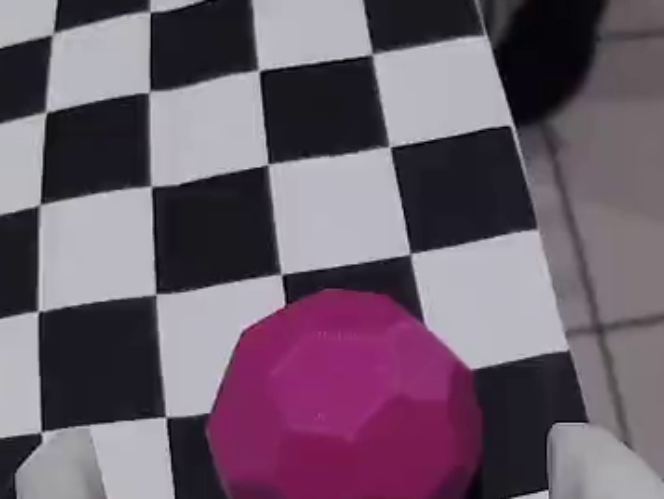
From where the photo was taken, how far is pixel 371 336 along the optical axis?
0.117m

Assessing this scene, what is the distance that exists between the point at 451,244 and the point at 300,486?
0.190 ft

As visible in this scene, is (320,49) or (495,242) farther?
(320,49)

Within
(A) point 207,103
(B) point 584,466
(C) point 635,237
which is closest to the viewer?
(B) point 584,466

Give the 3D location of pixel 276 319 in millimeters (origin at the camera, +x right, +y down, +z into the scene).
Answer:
(-7, 8, 123)

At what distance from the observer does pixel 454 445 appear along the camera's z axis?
0.117 metres

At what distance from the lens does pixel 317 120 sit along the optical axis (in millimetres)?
172

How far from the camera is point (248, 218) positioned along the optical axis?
0.163 meters

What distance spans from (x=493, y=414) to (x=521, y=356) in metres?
0.010

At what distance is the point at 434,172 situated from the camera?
165 mm

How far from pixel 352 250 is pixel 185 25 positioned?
0.194ft

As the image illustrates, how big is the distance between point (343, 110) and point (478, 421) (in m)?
0.068

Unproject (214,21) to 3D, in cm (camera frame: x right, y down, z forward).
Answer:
(-2.3, -4.2, 18.5)

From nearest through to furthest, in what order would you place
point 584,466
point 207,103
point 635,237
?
point 584,466 → point 207,103 → point 635,237

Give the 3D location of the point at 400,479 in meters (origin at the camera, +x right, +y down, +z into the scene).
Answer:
(0.007, 0.026, 0.113)

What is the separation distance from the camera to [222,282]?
158 mm

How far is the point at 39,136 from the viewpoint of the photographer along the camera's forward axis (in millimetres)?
175

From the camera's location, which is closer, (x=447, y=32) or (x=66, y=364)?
(x=66, y=364)

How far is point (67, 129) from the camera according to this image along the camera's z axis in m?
0.175

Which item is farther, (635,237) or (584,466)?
(635,237)

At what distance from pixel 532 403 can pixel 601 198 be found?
0.746 m

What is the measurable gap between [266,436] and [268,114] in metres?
0.074

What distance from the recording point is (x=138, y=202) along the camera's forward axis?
0.546 feet
